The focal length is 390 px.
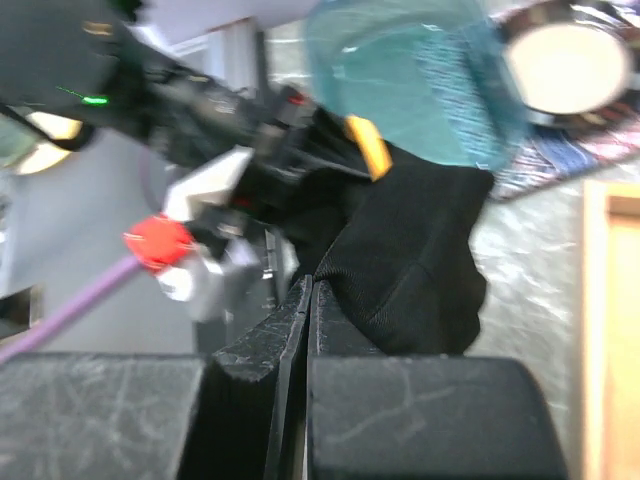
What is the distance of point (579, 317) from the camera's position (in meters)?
0.45

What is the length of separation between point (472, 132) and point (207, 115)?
0.44 metres

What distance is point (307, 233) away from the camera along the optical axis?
0.855 feet

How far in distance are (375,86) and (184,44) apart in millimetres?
410

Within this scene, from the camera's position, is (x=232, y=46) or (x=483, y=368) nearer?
(x=483, y=368)

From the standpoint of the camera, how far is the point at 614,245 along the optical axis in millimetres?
463

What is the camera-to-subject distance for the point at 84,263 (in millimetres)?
642

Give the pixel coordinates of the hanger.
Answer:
(368, 145)

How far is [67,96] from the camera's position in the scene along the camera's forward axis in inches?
6.00

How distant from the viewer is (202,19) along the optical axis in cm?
73.3

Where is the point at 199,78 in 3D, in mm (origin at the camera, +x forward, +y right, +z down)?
(224, -74, -92)

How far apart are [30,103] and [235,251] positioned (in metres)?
0.10

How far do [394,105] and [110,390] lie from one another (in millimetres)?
621

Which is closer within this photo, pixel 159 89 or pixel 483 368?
pixel 483 368

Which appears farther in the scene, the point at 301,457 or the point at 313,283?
the point at 313,283

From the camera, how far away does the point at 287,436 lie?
0.06 metres

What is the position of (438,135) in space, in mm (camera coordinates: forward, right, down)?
(567, 160, -149)

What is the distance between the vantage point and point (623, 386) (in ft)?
1.36
